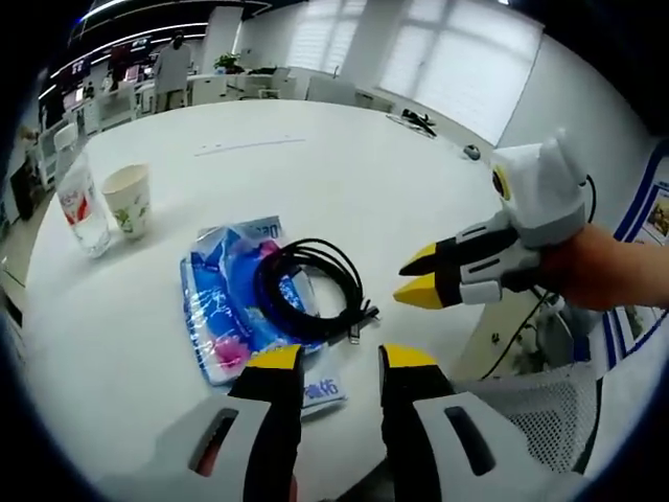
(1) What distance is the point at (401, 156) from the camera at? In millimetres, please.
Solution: 676 mm from the camera.
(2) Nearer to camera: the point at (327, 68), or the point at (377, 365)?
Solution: Should be the point at (377, 365).
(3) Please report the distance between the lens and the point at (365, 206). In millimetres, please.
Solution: I'd estimate 382 mm.
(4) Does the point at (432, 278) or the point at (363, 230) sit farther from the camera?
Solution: Probably the point at (363, 230).
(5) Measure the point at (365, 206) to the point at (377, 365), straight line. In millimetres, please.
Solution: Just about 266 mm.
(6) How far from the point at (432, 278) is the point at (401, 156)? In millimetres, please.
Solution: My estimate is 617 mm.
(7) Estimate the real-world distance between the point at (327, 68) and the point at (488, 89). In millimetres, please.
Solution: Just about 2528 mm.
